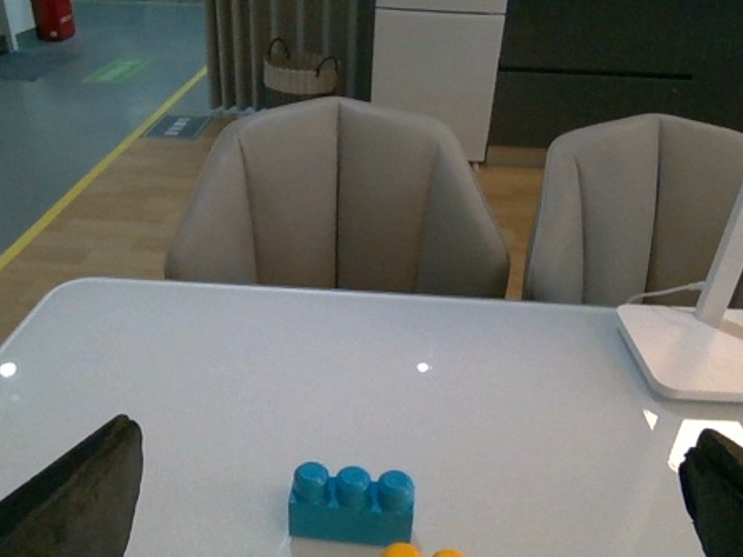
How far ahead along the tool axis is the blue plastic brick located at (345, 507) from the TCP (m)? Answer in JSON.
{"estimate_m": 0.276}

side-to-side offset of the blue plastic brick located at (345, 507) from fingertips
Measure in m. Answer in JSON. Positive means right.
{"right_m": -0.011}

